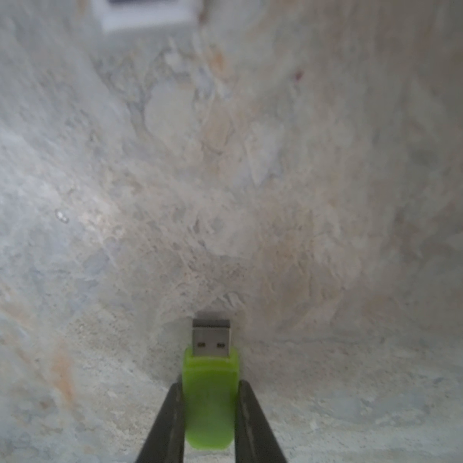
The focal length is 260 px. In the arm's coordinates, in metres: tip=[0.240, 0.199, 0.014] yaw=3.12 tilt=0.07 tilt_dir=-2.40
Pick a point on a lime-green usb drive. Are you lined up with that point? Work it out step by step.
Lime-green usb drive: pixel (211, 364)
Spot straight below the gripper: (211, 393)
Error right in the picture ≈ 0.000 m
Error up in the picture ≈ 0.018 m
Picture right, in the arm's axes = (cos(yaw), sin(yaw)) = (cos(3.12), sin(3.12)) = (-1.000, 0.022)
Picture up, in the arm's axes = (-sin(yaw), cos(yaw)) = (-0.022, -1.000)
Move = error right × picture right + error up × picture up = 0.000 × (-1.000, 0.022) + 0.018 × (-0.022, -1.000) = (0.000, -0.018) m
Target = tip + move = (0.240, 0.199) + (0.000, -0.018) = (0.240, 0.181) m
Length of the move = √(0.000² + (-0.018)²) = 0.018 m
Lined up (within 0.02 m)? 0.018 < 0.02, so yes
